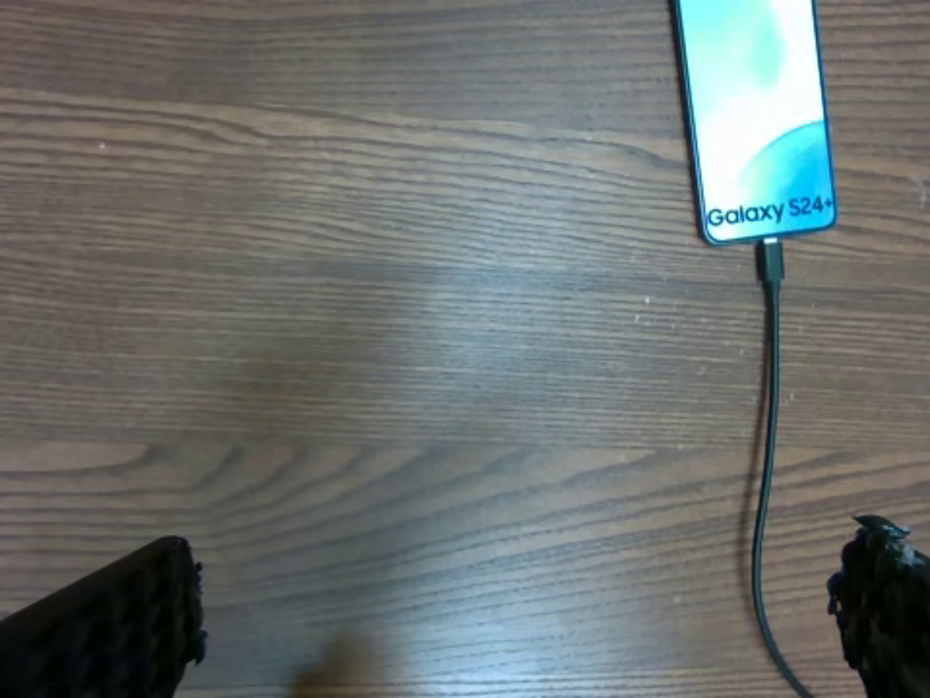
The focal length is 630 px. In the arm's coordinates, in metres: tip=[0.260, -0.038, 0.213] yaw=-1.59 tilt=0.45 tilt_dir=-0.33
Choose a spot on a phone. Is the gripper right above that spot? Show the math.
Phone: at (752, 64)
Going straight down, the gripper lands at: (432, 404)
Offset right in the picture ≈ 0.164 m
Offset up in the picture ≈ 0.176 m
Picture right, in the arm's axes = (cos(yaw), sin(yaw)) = (cos(-1.59), sin(-1.59)) = (-0.019, -1.000)
Picture up, in the arm's axes = (-sin(yaw), cos(yaw)) = (1.000, -0.019)
Move = offset right · picture right + offset up · picture up = 0.164 · (-0.019, -1.000) + 0.176 · (1.000, -0.019) = (0.173, -0.167) m
Goal = tip + move = (0.260, -0.038) + (0.173, -0.167) = (0.433, -0.205) m
Length of the move = √(0.173² + (-0.167)²) = 0.240 m
Lined up (within 0.02 m)? 0.240 ≥ 0.02, so no
